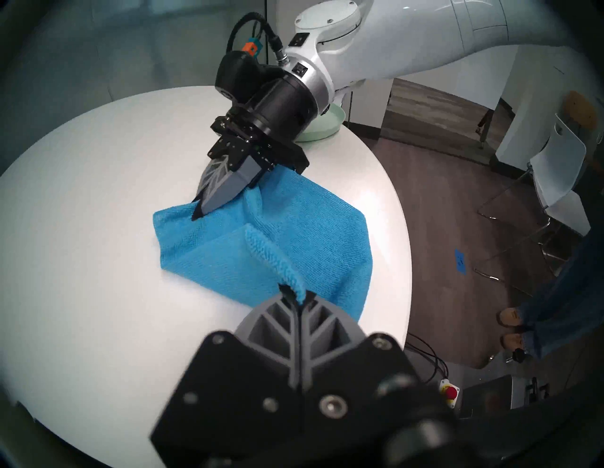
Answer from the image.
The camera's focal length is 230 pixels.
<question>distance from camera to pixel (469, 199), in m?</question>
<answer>1.510 metres</answer>
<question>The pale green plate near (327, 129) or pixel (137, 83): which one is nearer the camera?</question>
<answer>the pale green plate near (327, 129)</answer>
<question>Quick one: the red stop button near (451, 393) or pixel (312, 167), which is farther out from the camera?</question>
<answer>the red stop button near (451, 393)</answer>
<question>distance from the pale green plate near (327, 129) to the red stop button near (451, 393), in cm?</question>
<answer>83.6 centimetres</answer>
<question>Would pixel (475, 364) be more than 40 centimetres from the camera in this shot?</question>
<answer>yep</answer>
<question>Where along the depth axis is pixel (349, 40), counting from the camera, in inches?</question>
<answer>8.3 inches</answer>
